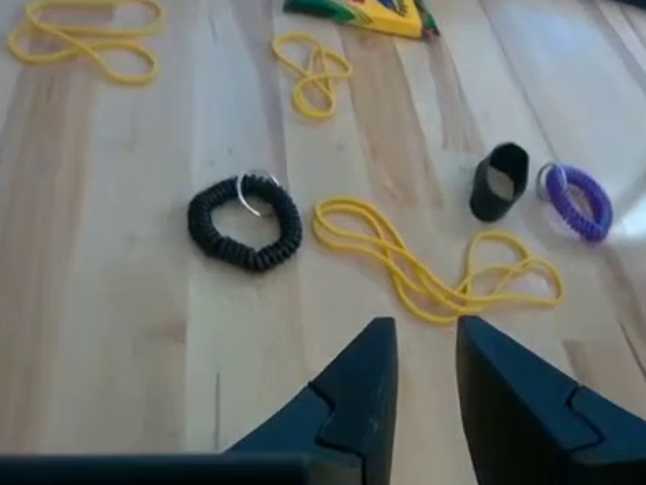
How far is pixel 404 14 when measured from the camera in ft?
1.269

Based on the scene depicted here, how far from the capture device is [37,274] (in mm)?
214

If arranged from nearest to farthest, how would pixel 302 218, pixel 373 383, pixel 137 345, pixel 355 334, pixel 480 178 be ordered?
pixel 373 383
pixel 137 345
pixel 355 334
pixel 302 218
pixel 480 178

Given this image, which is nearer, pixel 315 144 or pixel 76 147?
pixel 76 147

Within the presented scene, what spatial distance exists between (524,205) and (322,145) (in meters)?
0.126

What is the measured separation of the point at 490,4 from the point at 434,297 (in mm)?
332

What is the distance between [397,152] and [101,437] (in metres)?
0.208

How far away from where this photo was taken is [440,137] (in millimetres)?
330

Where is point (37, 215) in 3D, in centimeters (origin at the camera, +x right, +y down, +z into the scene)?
(-11.3, -1.1, 22.9)

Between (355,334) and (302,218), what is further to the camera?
(302,218)

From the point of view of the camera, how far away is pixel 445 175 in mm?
310

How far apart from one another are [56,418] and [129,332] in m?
0.037

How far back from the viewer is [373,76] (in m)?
0.349

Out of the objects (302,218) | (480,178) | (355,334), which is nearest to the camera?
(355,334)

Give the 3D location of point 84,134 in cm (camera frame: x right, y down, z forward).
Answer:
(-10.8, -4.9, 26.0)

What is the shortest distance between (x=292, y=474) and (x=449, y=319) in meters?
0.221

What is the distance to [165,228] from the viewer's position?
240mm

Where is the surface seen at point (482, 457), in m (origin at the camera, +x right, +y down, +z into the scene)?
(0.026, 0.035, 0.085)

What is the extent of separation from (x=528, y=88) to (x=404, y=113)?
0.126 metres

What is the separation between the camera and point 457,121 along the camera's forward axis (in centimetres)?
34.5

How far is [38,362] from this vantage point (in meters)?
0.195

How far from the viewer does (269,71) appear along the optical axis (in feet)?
1.061
